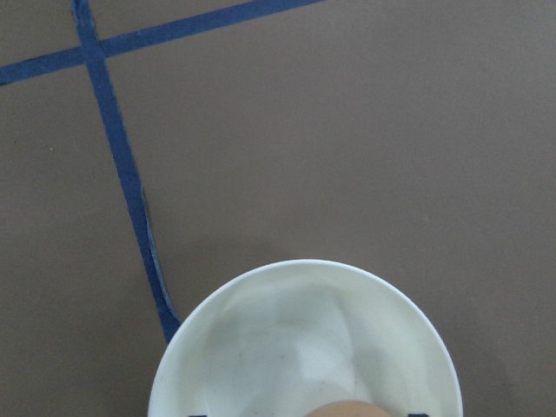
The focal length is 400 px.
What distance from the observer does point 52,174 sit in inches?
7.94

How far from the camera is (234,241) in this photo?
0.675 feet

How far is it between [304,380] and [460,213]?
0.119 m

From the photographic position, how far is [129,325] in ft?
0.651

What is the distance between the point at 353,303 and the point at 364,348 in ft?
0.078

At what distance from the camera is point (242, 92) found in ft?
0.700

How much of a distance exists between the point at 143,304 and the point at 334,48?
167mm

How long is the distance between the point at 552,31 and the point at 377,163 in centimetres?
13.3

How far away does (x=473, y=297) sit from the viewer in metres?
0.213

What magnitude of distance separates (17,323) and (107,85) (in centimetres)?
12.6

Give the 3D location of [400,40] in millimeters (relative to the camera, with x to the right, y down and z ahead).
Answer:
(67, -94, 223)

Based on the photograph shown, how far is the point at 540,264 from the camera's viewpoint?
8.57 inches

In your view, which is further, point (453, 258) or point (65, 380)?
point (453, 258)

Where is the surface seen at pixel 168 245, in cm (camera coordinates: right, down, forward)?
(-5.5, 1.7, 20.3)

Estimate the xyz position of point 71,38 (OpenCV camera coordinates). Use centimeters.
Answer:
(-10.7, -9.0, 20.9)

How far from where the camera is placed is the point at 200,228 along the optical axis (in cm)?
20.5

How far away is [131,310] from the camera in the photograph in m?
0.199

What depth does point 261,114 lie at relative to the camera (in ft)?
0.698

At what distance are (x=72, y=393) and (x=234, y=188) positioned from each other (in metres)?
0.126

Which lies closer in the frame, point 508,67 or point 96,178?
point 96,178
